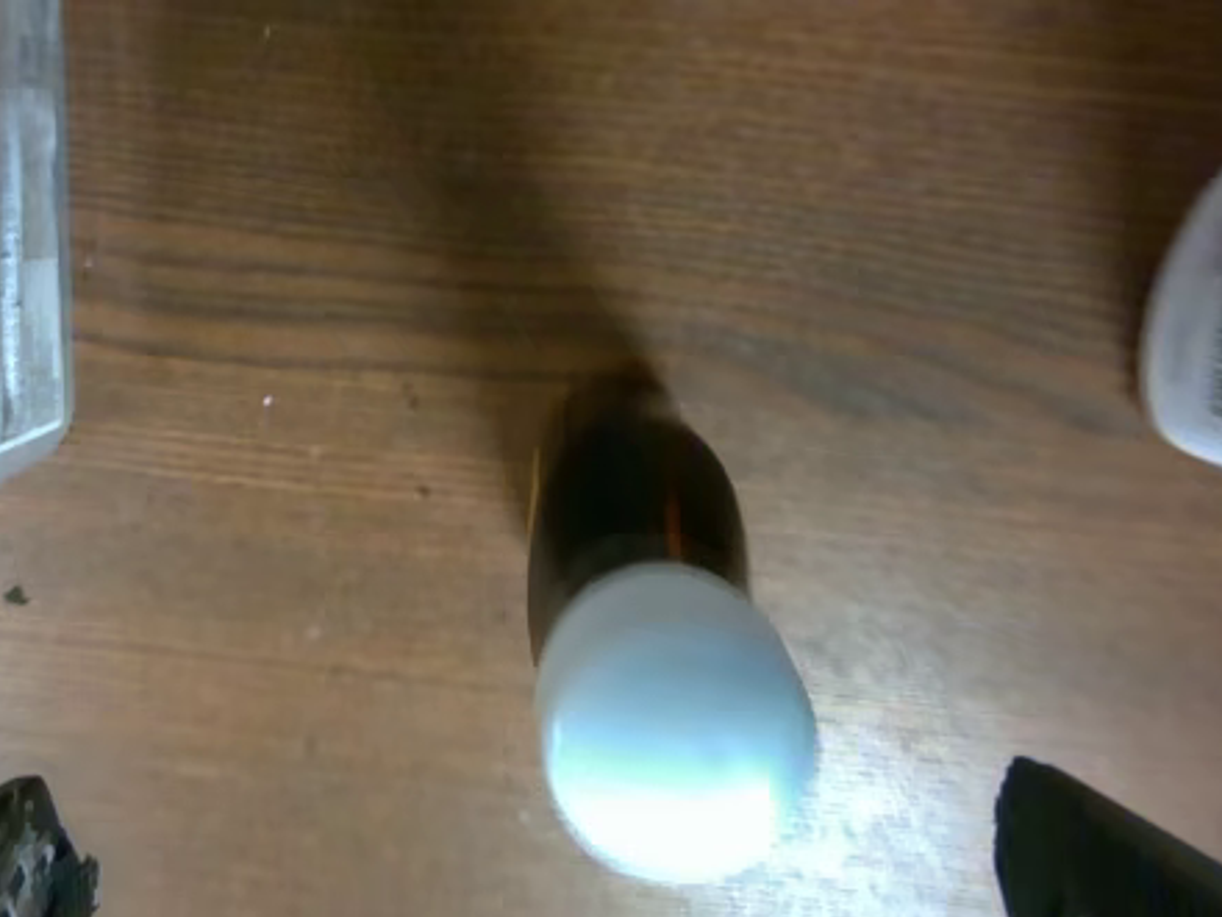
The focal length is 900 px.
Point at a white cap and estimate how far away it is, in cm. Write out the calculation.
Pixel: (679, 726)
Edges: (657, 565), (697, 882)
Size in pixels = sqrt((697 - 657)**2 + (882 - 565)**2) = 320 px
Real size ~ 3.4 cm
Distance = focal length * real size / size in pixels = 900 * 3.4 / 320 = 9.6 cm
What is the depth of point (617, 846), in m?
0.095
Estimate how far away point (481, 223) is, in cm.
18.8
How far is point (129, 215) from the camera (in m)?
0.191
